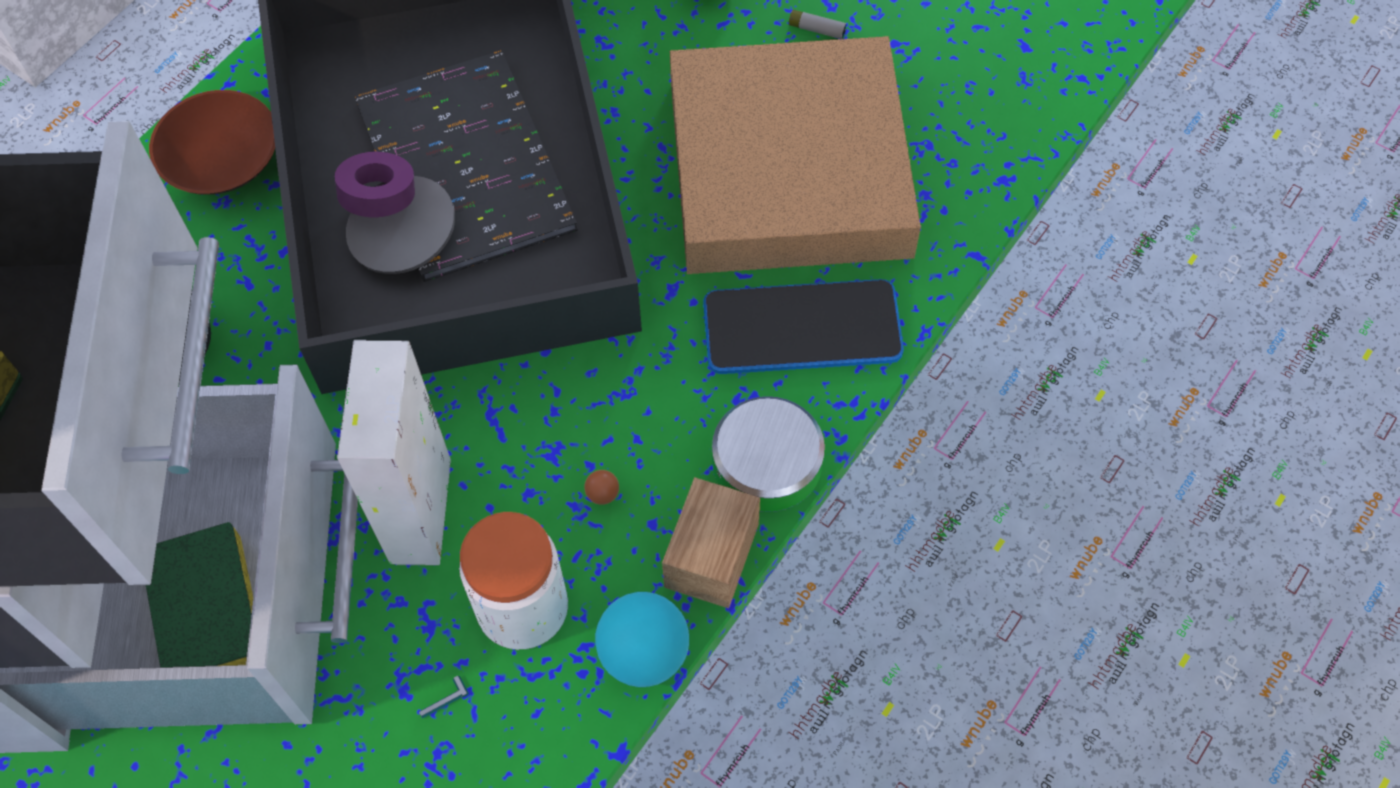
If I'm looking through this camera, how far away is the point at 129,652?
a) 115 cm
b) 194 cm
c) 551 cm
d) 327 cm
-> a) 115 cm
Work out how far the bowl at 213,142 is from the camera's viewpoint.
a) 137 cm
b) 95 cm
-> a) 137 cm
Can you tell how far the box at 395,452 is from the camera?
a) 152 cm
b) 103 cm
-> b) 103 cm
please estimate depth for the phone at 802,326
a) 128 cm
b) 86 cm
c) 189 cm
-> a) 128 cm
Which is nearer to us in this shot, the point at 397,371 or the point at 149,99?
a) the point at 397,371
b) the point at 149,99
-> a) the point at 397,371
